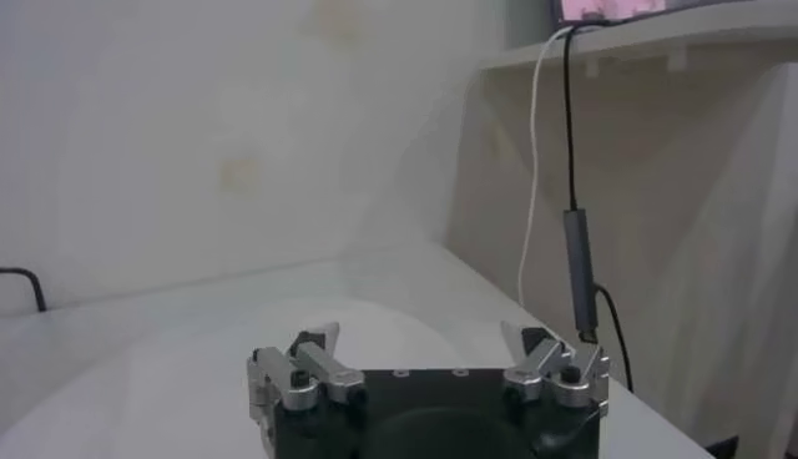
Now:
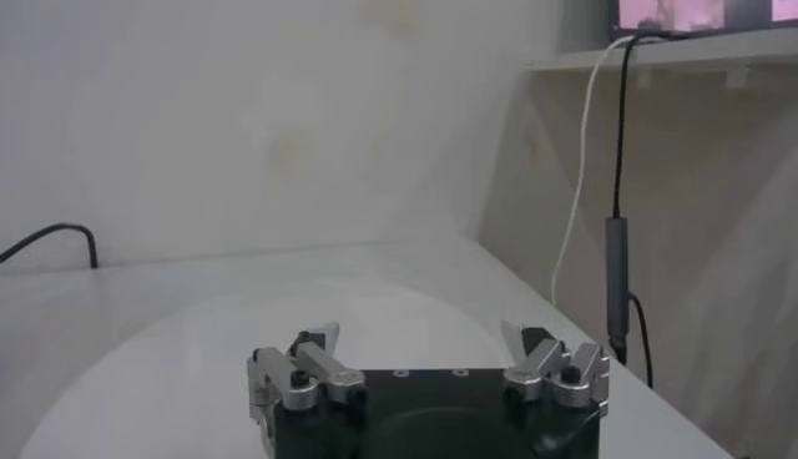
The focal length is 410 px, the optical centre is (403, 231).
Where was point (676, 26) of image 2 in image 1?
[619, 15]
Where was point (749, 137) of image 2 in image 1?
[705, 119]
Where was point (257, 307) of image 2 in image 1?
[212, 336]
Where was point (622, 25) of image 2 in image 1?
[566, 18]
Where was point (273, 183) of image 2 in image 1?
[228, 206]
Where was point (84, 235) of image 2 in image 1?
[26, 278]
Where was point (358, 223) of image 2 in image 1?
[321, 239]
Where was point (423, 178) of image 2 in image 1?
[384, 187]
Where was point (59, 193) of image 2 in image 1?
out of view
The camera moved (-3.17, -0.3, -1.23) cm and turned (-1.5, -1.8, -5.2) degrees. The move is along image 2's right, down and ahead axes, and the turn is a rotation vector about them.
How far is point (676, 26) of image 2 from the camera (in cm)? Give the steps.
Match in image 1: (619, 15)
Lens distortion: small
With the camera's turn undone = (619, 15) rotated by (1.5, 1.8, 5.2) degrees = (659, 19)
Disparity in x = 659 - 676 = -17 px
Pixels from centre = 659 - 403 = 256 px
Depth = (focal length * move right - pixels from centre * move ahead) / disparity = (410 * (-3.17) - 256 * (-1.23)) / (-17) = (-1299.7 - (-314.88)) / (-17) = -984.82 / (-17) = 57.9 cm
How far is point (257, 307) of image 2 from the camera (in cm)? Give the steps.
Match in image 1: (212, 336)
Lens distortion: small
With the camera's turn undone = (212, 336) rotated by (1.5, 1.8, 5.2) degrees = (220, 306)
Disparity in x = 220 - 257 = -37 px
Pixels from centre = 220 - 403 = -183 px
Depth = (focal length * move right - pixels from centre * move ahead) / disparity = (410 * (-3.17) - (-183) * (-1.23)) / (-37) = (-1299.7 - 225.09) / (-37) = -1524.79 / (-37) = 41.2 cm
